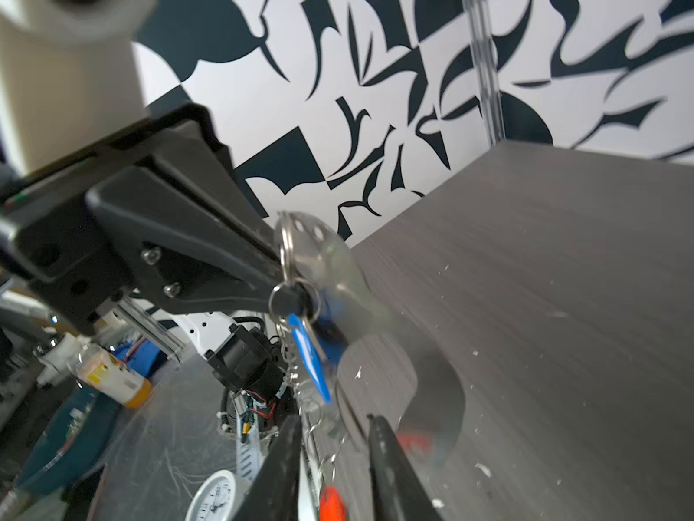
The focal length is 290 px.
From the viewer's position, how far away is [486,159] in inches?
30.02

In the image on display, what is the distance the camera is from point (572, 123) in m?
0.640

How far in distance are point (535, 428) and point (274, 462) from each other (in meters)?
0.359

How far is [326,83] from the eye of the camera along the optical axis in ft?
2.117

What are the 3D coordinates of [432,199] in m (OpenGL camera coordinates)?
(0.211, 0.144, -0.743)

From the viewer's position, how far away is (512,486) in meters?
0.298

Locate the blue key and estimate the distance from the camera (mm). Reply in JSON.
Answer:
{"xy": [311, 356], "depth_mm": 106}

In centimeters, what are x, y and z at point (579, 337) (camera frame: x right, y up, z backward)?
(28.7, -8.9, -37.0)

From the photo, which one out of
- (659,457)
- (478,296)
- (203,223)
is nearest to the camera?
(203,223)

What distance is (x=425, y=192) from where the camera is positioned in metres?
0.844

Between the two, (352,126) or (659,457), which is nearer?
(659,457)

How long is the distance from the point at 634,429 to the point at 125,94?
461mm

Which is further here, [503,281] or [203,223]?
[503,281]

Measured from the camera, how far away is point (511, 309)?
435mm

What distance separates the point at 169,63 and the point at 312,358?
65.7 cm

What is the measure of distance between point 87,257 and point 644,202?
2.191 feet

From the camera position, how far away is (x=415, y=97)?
0.727 meters

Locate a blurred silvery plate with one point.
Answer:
(318, 257)

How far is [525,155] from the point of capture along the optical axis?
70.2cm
